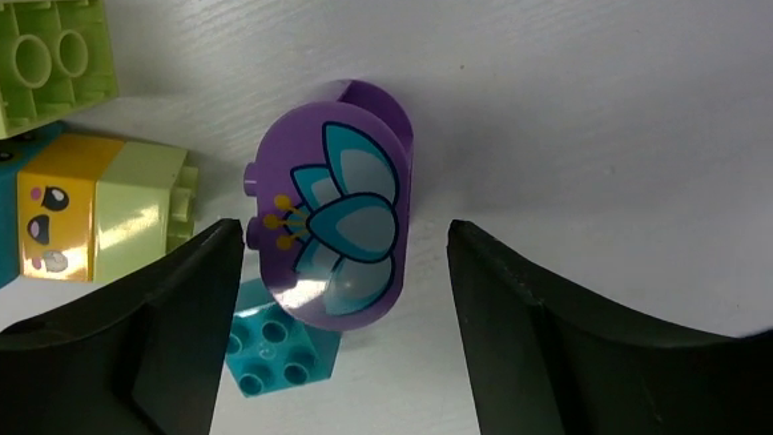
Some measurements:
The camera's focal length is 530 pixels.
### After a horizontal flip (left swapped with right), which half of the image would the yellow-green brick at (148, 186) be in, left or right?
right

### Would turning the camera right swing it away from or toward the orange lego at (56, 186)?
away from

